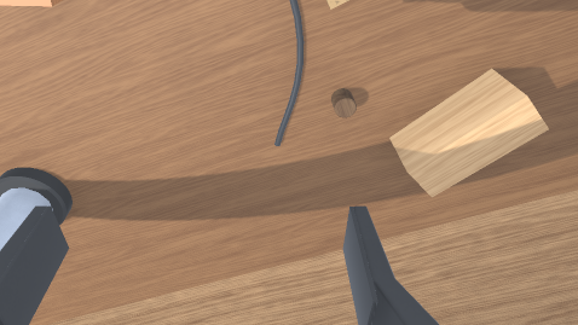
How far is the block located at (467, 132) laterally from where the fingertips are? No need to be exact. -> 21 centimetres to the right.
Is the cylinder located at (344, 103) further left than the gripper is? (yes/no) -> No.
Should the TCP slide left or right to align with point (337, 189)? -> Right.
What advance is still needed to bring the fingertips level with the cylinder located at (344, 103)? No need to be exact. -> 24 centimetres.
